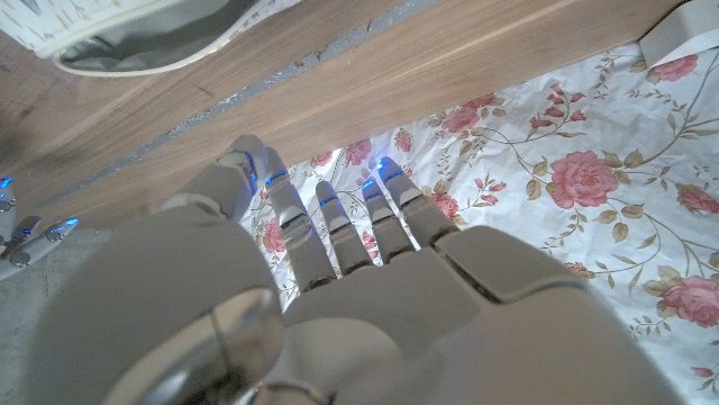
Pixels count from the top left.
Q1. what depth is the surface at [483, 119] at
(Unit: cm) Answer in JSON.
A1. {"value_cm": 43.2}

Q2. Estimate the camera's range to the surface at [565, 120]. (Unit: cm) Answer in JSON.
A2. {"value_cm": 38.6}

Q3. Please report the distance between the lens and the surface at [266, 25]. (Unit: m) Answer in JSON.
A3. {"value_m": 0.222}

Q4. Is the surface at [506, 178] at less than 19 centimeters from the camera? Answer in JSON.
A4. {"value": false}

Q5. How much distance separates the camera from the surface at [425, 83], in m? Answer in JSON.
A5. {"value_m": 0.368}

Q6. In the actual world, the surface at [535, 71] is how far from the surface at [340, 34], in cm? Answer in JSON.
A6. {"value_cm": 33.9}

